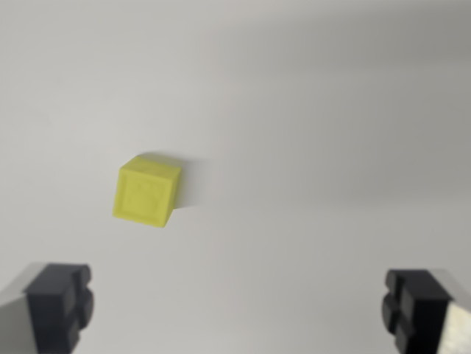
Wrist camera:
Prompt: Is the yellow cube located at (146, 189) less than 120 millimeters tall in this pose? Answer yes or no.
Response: Yes

